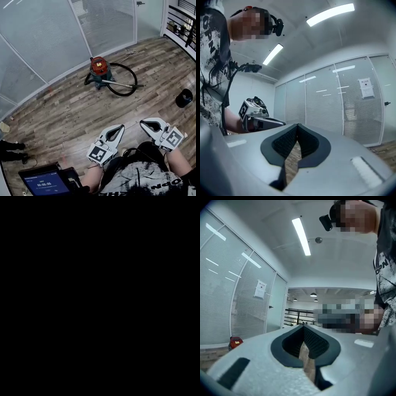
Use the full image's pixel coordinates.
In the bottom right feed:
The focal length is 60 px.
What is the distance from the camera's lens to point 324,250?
6.472ft

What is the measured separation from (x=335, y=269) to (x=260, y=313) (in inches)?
144.15

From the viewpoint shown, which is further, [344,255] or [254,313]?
[344,255]

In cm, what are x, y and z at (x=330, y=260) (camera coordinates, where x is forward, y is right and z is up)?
(252.8, 173.0, 200.3)

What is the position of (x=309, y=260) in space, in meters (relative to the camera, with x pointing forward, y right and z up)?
(2.710, 0.587, 1.990)

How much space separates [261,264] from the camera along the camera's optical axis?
1445 mm

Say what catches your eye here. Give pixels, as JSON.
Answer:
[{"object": "vacuum cleaner", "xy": [235, 342]}]

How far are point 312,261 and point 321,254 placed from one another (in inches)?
25.80

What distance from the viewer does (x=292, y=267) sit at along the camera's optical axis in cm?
321.5

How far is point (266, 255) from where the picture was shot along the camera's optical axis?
4.968ft

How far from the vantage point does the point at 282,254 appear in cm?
232.9

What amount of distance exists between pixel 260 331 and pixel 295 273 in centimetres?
314.1

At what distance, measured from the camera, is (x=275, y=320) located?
89.08 inches

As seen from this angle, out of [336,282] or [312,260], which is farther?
[312,260]

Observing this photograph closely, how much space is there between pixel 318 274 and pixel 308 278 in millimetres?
574

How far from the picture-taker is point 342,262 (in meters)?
2.29

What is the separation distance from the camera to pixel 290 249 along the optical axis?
210.6cm

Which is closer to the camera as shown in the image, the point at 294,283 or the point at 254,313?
the point at 254,313
